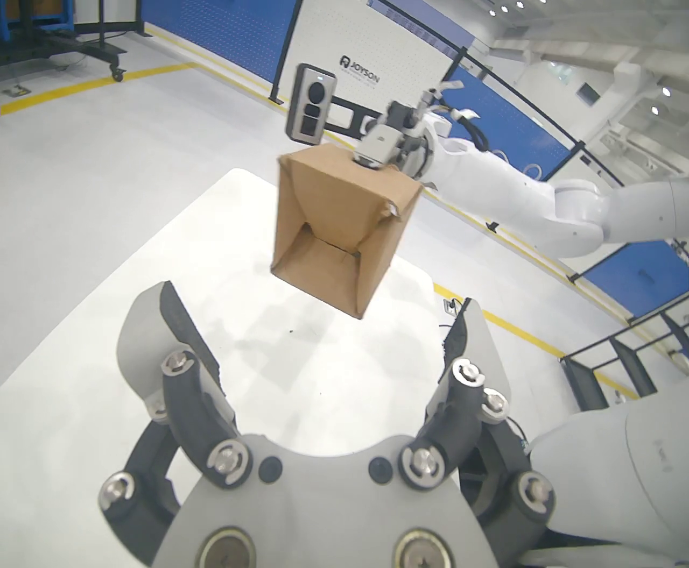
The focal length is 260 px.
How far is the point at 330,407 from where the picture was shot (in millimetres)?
370

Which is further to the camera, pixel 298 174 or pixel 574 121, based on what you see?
pixel 574 121

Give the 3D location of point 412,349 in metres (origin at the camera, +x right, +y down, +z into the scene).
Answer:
(0.166, 0.122, 0.514)

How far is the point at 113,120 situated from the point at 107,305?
70.12 inches

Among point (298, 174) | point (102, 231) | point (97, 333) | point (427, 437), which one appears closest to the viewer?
point (427, 437)

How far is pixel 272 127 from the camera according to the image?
7.322 feet

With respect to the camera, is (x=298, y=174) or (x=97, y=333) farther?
(x=97, y=333)

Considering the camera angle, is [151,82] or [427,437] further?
[151,82]

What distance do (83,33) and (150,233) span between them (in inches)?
91.36

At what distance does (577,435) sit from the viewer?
385mm

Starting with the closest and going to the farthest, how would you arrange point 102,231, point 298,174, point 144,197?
point 298,174
point 102,231
point 144,197

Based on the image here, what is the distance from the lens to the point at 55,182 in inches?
40.11

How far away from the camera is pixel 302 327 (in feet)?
1.409

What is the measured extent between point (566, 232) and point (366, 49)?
2.737 m

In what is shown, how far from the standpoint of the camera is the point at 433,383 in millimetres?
491

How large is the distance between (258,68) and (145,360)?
3326 mm

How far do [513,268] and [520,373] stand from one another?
1.398m

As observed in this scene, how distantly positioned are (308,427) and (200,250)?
32.3 cm

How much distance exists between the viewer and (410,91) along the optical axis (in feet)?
7.692

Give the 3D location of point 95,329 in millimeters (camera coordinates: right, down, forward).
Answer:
(-277, 49, 292)

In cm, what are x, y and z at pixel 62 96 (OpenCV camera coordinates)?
(-158.4, -114.5, 134.3)

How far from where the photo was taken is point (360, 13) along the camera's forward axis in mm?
2018

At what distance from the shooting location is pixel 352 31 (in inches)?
83.48
